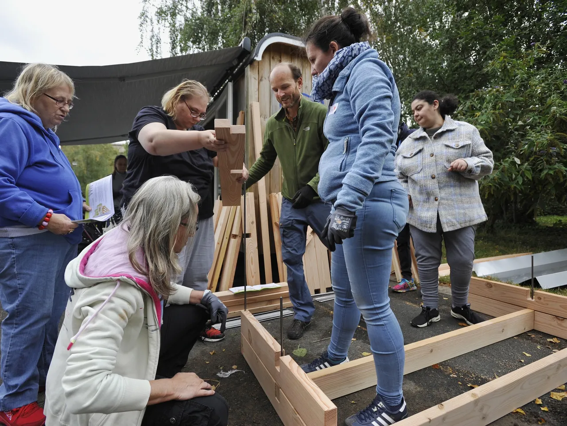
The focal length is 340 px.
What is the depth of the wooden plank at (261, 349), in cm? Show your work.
Opposite edges: (242, 312), (278, 380)
Actual span ≈ 44.1 cm
Apparent span = √((278 − 242)² + (380 − 312)²) = 77 px
Depth = focal length × actual span ÷ apparent span = 340 × 44.1 ÷ 77 = 194.7 cm
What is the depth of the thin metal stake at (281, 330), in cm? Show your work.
Opposite edges: (280, 296), (282, 356)
Actual span ≈ 29.2 cm
Apparent span = √((282 − 280)² + (356 − 296)²) = 60 px
Depth = focal length × actual span ÷ apparent span = 340 × 29.2 ÷ 60 = 165.5 cm
